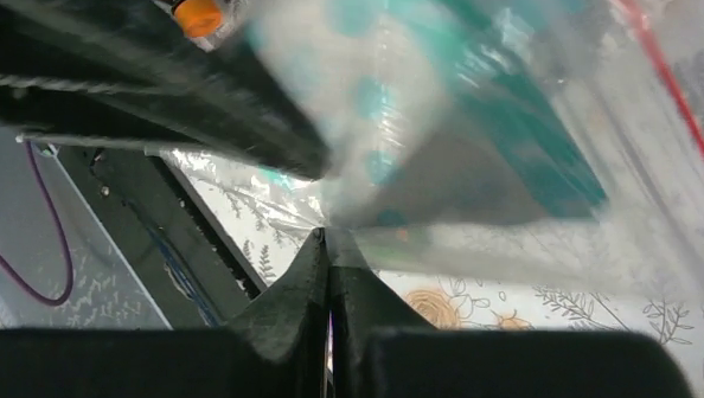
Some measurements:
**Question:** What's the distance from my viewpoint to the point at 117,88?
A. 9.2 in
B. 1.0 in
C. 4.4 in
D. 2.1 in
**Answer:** C

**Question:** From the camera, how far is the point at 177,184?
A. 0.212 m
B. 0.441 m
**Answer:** B

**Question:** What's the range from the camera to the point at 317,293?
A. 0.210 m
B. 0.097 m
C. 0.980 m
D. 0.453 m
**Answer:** B

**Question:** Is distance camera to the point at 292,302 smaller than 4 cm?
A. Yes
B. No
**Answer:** B

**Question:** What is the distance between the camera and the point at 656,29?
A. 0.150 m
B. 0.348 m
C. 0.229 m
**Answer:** C

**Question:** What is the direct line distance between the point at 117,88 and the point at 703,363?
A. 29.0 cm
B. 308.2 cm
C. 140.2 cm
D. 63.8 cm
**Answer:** A

